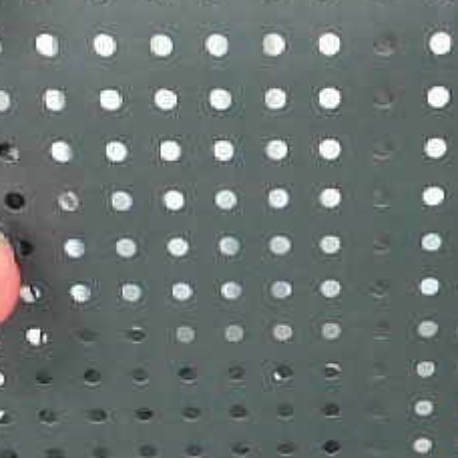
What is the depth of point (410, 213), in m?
0.305
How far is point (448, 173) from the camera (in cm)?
29.8
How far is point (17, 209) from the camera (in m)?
0.299
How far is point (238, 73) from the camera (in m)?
0.283
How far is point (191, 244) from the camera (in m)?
0.306
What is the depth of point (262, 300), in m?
0.317
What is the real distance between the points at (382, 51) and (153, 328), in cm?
11.5
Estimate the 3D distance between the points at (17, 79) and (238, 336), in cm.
10.4
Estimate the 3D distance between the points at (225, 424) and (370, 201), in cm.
9.5
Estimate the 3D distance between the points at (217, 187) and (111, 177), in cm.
3.2
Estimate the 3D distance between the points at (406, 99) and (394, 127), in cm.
0.9
